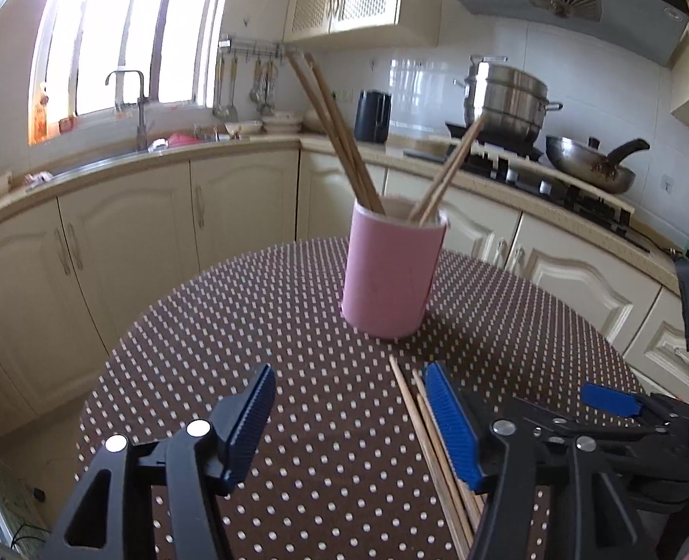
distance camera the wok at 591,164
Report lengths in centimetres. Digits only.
55.6
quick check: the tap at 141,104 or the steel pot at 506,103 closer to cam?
steel pot
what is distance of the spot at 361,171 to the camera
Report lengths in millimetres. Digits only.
226
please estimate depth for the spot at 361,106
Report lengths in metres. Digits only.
1.114
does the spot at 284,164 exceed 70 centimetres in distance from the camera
yes
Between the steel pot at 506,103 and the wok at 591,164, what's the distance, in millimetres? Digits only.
320
